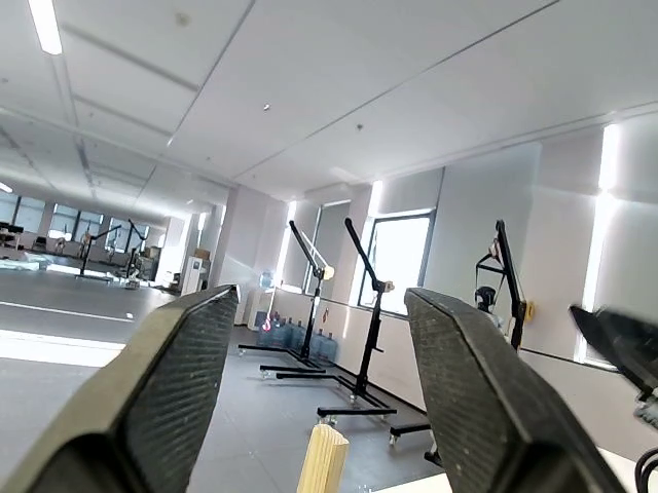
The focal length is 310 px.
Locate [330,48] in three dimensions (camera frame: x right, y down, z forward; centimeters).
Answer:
(1.2, -142.5, 202.3)

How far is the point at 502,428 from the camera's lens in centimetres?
7.5

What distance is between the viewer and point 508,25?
5.282 ft

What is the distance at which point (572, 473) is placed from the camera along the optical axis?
6.4 centimetres

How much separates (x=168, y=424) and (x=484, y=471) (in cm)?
7.7

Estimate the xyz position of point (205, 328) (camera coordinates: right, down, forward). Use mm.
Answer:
(-30, 15, 77)

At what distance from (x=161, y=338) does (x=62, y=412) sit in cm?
1.9

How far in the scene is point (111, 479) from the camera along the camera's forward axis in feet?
0.171

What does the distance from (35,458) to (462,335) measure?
80 millimetres

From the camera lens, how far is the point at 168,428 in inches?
2.48

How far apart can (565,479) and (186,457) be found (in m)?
0.084

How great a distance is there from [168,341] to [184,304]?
0.014 m

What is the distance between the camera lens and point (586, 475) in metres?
0.060

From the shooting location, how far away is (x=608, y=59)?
163.5cm

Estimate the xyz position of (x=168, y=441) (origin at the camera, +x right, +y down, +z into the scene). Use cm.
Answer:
(-3.2, 3.5, 6.3)

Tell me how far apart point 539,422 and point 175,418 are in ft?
0.254

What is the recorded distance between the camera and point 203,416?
81mm

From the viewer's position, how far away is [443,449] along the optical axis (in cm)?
8.8
